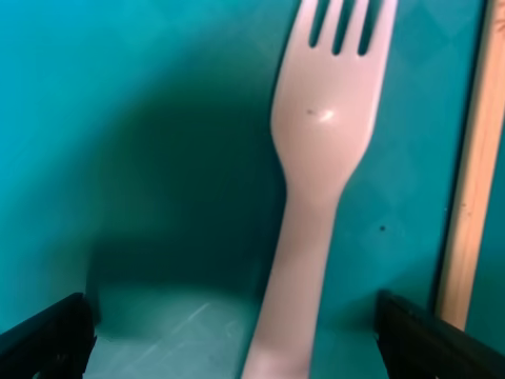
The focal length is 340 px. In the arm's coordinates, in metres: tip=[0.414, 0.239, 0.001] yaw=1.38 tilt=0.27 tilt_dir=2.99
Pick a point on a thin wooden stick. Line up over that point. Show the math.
Thin wooden stick: pixel (482, 167)
Going straight down, the gripper lands at: (234, 306)
Offset right in the image ~ 0.064 m
Offset up in the image ~ 0.041 m
Image right, in the arm's axes = (cos(yaw), sin(yaw)) = (cos(1.38), sin(1.38)) = (0.190, 0.982)
Image up, in the arm's axes = (-sin(yaw), cos(yaw)) = (-0.982, 0.190)
Move = offset right * image right + offset up * image up = 0.064 * (0.190, 0.982) + 0.041 * (-0.982, 0.190) = (-0.028, 0.071) m
New position = tip + move = (0.414, 0.239) + (-0.028, 0.071) = (0.386, 0.310) m
Distance to move = sqrt((-0.028)**2 + 0.071**2) = 0.076 m
Lined up to begin with (within 0.02 m)? 0.076 >= 0.02, so no
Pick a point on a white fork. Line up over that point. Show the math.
White fork: pixel (329, 84)
Going straight down, the gripper lands at: (234, 306)
Offset right in the image ~ 0.024 m
Offset up in the image ~ 0.061 m
Image right, in the arm's axes = (cos(yaw), sin(yaw)) = (cos(1.38), sin(1.38)) = (0.190, 0.982)
Image up, in the arm's axes = (-sin(yaw), cos(yaw)) = (-0.982, 0.190)
Move = offset right * image right + offset up * image up = 0.024 * (0.190, 0.982) + 0.061 * (-0.982, 0.190) = (-0.055, 0.035) m
New position = tip + move = (0.414, 0.239) + (-0.055, 0.035) = (0.359, 0.274) m
Distance to move = sqrt((-0.055)**2 + 0.035**2) = 0.065 m
Lined up to begin with (within 0.02 m)? 0.065 >= 0.02, so no
